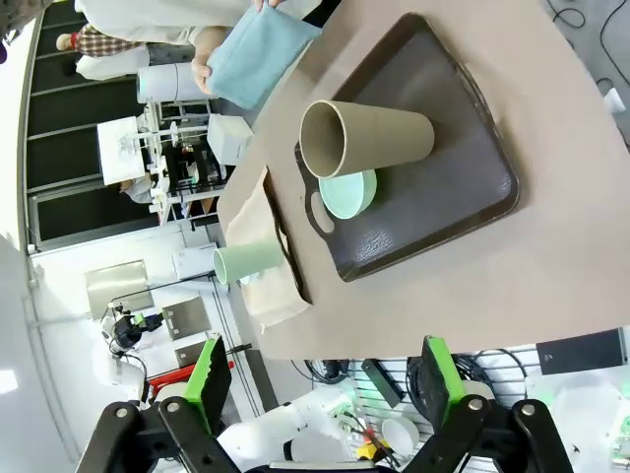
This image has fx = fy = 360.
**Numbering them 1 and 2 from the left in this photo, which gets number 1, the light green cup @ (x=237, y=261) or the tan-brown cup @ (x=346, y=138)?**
The light green cup

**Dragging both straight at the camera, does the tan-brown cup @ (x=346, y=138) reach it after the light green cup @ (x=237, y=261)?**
No

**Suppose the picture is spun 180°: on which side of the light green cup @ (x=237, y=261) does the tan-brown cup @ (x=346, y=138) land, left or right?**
Left

